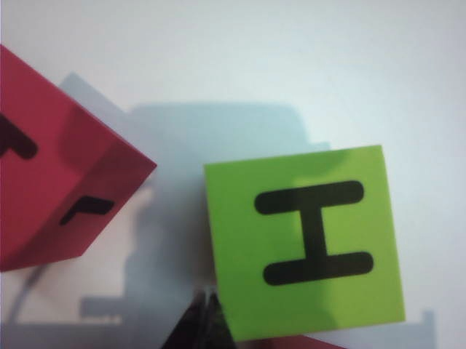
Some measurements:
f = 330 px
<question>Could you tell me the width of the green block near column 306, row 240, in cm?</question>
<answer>roughly 5.2 cm</answer>
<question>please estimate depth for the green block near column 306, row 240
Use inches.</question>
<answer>roughly 3.7 in</answer>
